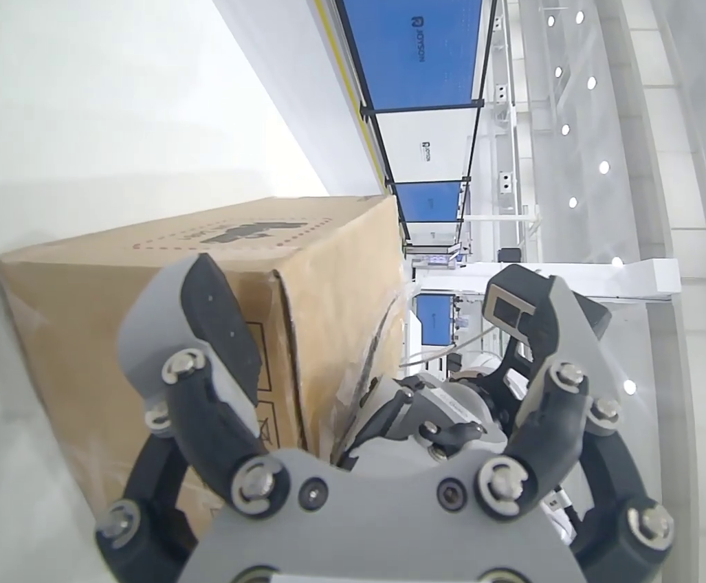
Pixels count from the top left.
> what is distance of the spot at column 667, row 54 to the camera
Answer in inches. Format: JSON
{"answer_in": 170.9}
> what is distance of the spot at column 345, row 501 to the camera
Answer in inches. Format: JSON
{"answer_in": 2.4}
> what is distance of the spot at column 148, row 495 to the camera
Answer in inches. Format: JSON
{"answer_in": 3.1}
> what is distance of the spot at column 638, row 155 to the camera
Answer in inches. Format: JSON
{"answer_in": 201.7}
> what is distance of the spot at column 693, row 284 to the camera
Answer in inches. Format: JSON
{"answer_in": 183.0}
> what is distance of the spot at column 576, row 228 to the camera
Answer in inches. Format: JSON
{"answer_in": 236.9}
